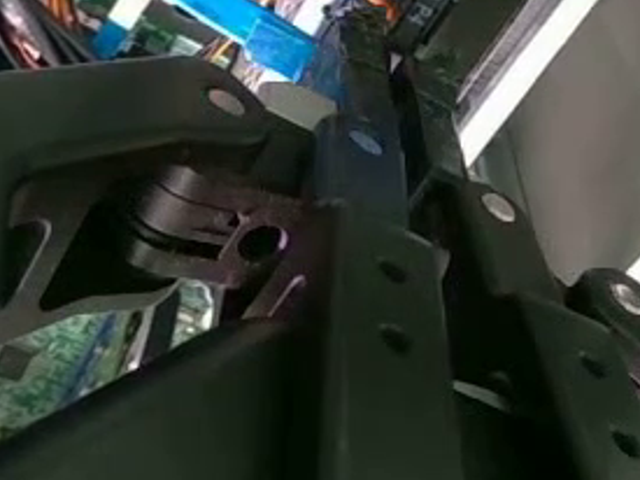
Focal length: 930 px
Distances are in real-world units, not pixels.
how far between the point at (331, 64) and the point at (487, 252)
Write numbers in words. forty-seven millimetres
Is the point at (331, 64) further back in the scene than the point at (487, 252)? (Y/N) Y
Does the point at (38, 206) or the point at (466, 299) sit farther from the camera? the point at (466, 299)
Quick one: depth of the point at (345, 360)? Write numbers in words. eighty millimetres
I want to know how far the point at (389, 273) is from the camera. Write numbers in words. ninety-five millimetres
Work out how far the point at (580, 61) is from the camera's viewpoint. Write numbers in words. two hundred ninety-two millimetres
